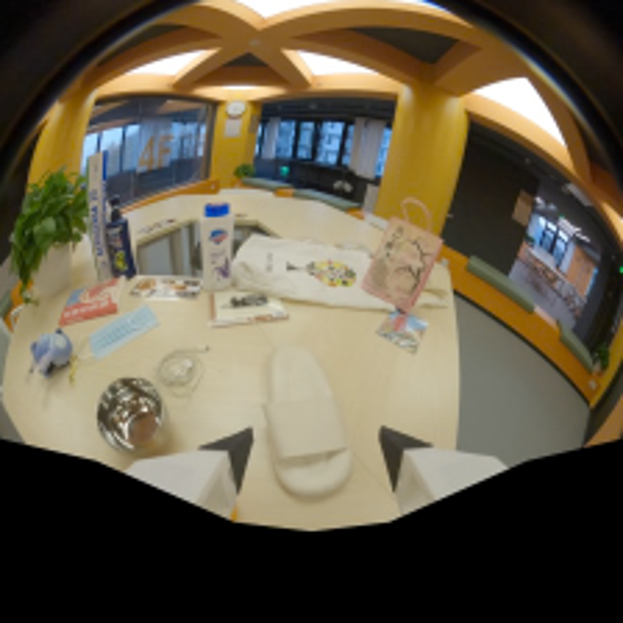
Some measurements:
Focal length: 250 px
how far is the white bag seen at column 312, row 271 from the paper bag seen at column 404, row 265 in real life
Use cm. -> Around 25.4 cm, point to point.
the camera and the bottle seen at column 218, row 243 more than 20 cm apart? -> Yes
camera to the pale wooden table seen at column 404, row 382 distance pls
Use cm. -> Estimated at 41.4 cm.
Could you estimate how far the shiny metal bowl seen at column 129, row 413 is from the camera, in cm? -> I'd estimate 22.6 cm.
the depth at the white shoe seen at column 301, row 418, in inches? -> I'd estimate 11.3 in.
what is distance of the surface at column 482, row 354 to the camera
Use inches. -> Somewhere near 71.0 in.
